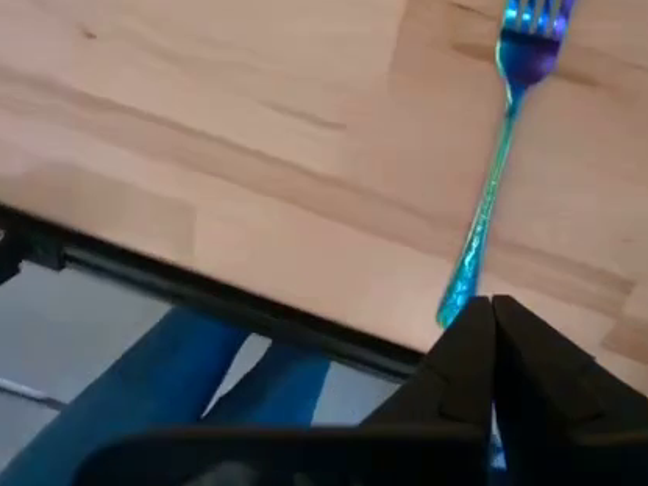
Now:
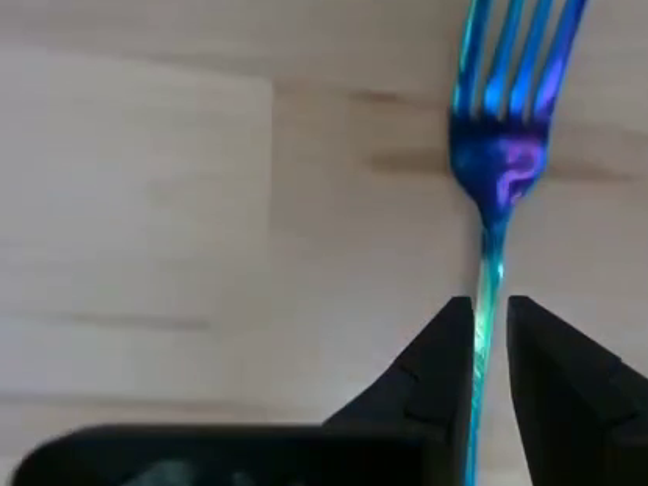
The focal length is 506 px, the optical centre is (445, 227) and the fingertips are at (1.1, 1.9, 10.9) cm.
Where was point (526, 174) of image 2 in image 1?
[542, 70]
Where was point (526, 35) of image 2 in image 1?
out of view
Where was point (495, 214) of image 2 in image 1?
[518, 93]
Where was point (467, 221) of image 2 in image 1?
[500, 93]
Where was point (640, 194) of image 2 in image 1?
[620, 103]
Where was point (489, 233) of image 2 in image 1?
[512, 103]
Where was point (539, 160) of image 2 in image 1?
[551, 62]
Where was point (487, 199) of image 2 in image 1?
[515, 82]
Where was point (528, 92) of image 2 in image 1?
[550, 17]
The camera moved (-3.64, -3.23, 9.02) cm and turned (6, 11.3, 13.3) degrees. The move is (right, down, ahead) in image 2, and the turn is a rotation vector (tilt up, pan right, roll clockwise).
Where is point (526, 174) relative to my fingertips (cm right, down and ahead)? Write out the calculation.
Match in image 1: (542, 70)
Lens distortion: small
Without the rotation = (542, 70) rotated by (-6, -11.3, -13.3) degrees = (410, 122)
Parallax in x = 410 - 526 = -116 px
Pixels from centre = 410 - 445 = -35 px
Depth = (focal length * move right - pixels from centre * move ahead) / parallax = (506 * (-3.64) - (-35) * 9.02) / (-116) = (-1841.84 - (-315.7)) / (-116) = -1526.14 / (-116) = 13.2 cm
Right of the camera = (x - centre x) * depth / focal length = (526 - 445) * 13.2 / 506 = 2.1 cm
Down from the camera = (y - centre y) * depth / focal length = (174 - 227) * 13.2 / 506 = -1.4 cm
From the fingertips = (right, down, depth) - fingertips = (2.1, -1.4, 13.2) - (1.1, 1.9, 10.9) = (1.0, -3.3, 2.3) cm
Between the fingers? no
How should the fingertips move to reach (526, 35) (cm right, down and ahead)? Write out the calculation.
Match in image 1: out of view, so can't triangulate
Depth by eye: about 11.6 cm
Right of the camera = (x - centre x) * depth / focal length = (526 - 445) * 11.6 / 506 = 1.9 cm
Down from the camera = (y - centre y) * depth / focal length = (35 - 227) * 11.6 / 506 = -4.4 cm
From the fingertips = (right, down, depth) - fingertips = (1.9, -4.4, 11.6) - (1.1, 1.9, 10.9) = (0.8, -6.3, 0.7) cm
Between the fingers? no
